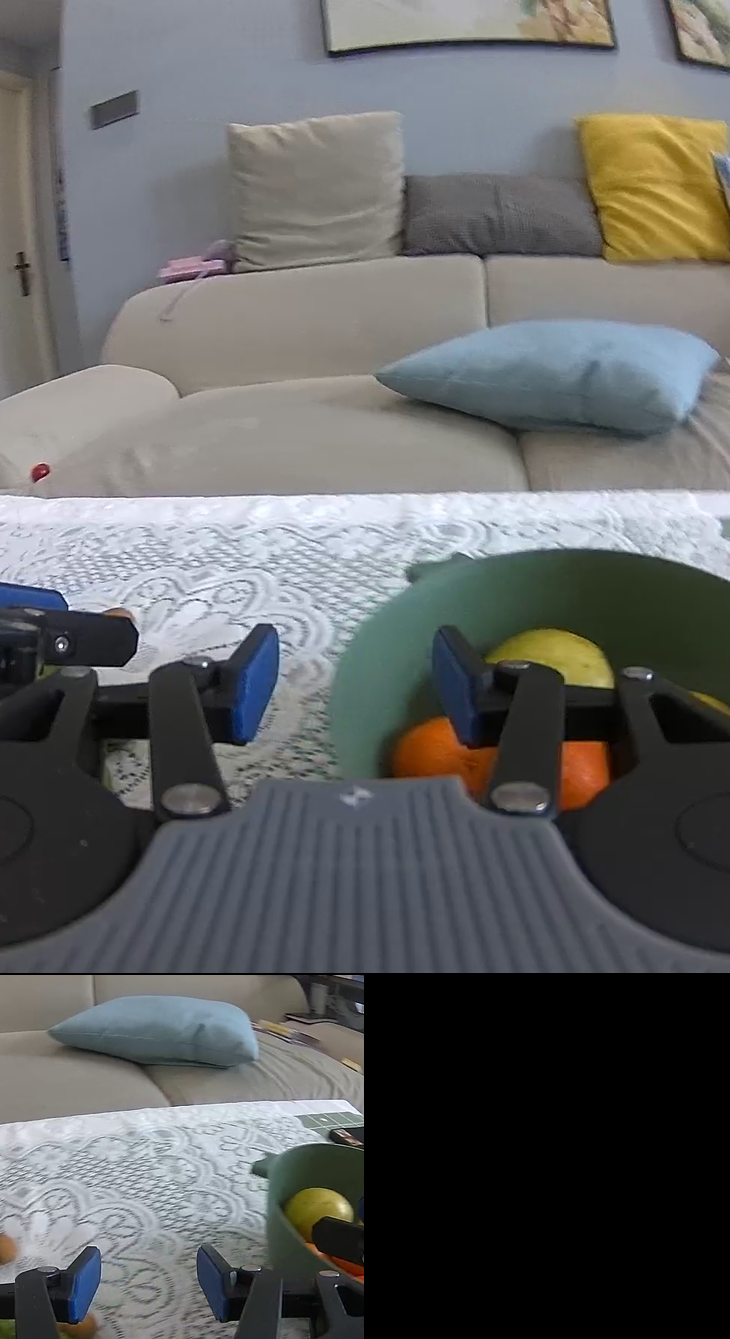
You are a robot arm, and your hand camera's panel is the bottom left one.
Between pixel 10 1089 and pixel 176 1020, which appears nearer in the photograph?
pixel 10 1089

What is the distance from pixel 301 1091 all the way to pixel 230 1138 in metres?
0.353

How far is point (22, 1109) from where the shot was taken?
20.55 inches

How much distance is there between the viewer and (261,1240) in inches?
12.95

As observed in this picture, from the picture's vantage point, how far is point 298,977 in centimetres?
148.0

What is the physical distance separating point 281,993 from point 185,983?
0.473 meters

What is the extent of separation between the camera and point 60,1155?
1.367 feet

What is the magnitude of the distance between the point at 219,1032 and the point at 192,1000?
0.541 feet

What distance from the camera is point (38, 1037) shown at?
830 mm

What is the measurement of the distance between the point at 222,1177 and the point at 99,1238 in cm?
17.0

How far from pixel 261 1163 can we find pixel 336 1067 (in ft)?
2.699

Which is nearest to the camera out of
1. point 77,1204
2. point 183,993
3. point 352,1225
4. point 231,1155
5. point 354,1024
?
point 352,1225

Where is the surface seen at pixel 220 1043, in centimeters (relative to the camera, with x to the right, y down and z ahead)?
(8.3, -23.3, 70.9)

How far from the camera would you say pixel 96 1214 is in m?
0.333

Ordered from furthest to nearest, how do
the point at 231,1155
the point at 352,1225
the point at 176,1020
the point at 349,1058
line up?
the point at 349,1058 → the point at 176,1020 → the point at 231,1155 → the point at 352,1225

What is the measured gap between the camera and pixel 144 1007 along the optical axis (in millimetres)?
754

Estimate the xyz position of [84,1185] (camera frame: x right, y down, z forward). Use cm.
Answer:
(-10.3, 3.0, 37.0)

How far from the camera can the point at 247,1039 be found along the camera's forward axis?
0.722 metres

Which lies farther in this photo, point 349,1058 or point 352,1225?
point 349,1058

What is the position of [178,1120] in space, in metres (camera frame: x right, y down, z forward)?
(-0.005, -0.054, 0.532)

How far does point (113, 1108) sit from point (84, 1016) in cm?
29.5

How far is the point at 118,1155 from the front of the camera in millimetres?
430

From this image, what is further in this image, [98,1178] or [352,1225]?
[98,1178]
